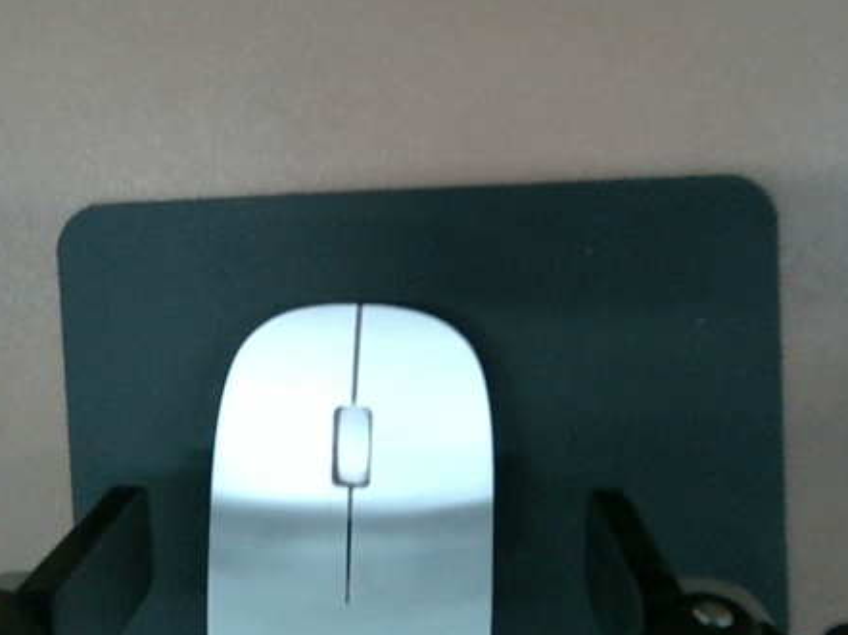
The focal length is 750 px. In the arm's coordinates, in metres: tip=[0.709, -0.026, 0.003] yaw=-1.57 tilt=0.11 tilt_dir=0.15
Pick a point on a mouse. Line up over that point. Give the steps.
Mouse: pixel (352, 495)
Going straight down, the gripper lands at: (368, 531)
Offset right in the image ≈ -0.002 m
Offset up in the image ≈ 0.012 m
Image right, in the arm's axes = (cos(yaw), sin(yaw)) = (cos(-1.57), sin(-1.57)) = (0.001, -1.000)
Image up, in the arm's axes = (-sin(yaw), cos(yaw)) = (1.000, 0.001)
Move = offset right × image right + offset up × image up = -0.002 × (0.001, -1.000) + 0.012 × (1.000, 0.001) = (0.012, 0.002) m
Goal = tip + move = (0.709, -0.026) + (0.012, 0.002) = (0.721, -0.024) m
Length of the move = √(0.012² + 0.002²) = 0.012 m
Lined up to begin with (within 0.02 m)? 0.012 < 0.02, so yes
